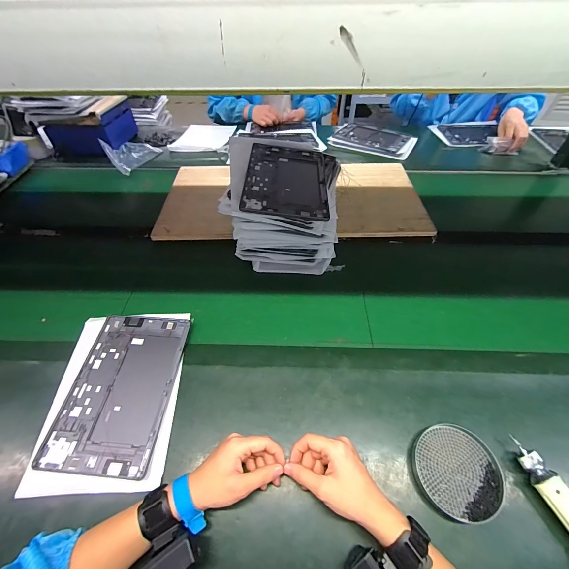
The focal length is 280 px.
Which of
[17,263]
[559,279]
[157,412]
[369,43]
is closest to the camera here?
[369,43]

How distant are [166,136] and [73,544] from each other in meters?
1.20

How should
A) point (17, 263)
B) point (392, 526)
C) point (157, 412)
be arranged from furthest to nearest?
point (17, 263) → point (157, 412) → point (392, 526)

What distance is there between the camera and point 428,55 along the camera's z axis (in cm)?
18.9

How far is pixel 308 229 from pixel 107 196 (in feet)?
2.84

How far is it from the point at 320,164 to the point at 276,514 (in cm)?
64.4

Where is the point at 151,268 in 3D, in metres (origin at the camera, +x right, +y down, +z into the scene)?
(-0.378, -0.045, 0.803)

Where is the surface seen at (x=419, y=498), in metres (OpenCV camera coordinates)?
(0.185, 0.292, 0.386)

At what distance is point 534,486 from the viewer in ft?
1.25

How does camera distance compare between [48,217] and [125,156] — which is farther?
[125,156]

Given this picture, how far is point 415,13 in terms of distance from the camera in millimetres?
173

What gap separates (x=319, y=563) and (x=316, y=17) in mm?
541

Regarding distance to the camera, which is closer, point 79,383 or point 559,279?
point 79,383

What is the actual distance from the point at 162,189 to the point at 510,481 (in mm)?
1062

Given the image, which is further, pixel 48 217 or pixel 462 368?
pixel 48 217

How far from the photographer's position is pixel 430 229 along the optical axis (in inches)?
27.88

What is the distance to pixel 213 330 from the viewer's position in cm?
54.5

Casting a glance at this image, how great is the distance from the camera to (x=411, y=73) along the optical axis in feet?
0.64

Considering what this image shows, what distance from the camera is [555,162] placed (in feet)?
2.88

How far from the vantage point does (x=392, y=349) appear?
1.689 ft

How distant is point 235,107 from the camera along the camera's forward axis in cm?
118.4

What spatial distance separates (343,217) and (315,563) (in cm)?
63.5

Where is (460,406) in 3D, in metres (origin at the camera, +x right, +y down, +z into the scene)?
(0.287, 0.198, 0.460)
